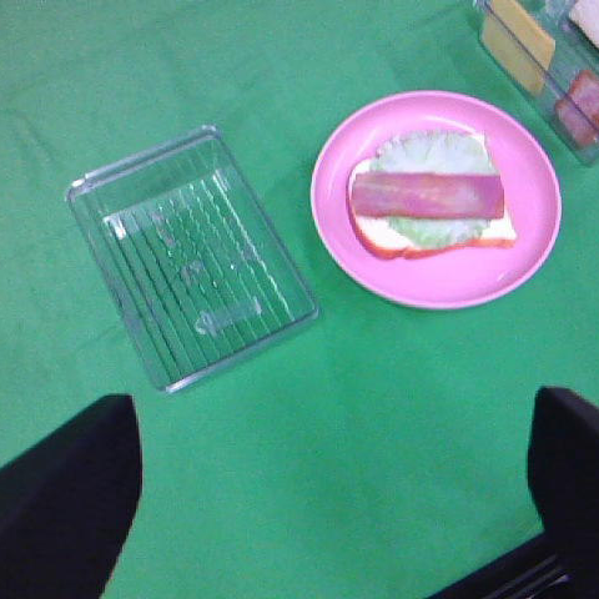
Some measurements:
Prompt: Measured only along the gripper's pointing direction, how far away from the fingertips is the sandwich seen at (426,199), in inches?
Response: 15.9

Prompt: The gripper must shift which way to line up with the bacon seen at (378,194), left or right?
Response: right

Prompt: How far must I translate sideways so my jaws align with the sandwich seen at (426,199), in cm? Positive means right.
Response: 8.4

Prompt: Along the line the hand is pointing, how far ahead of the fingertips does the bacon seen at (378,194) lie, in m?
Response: 0.408

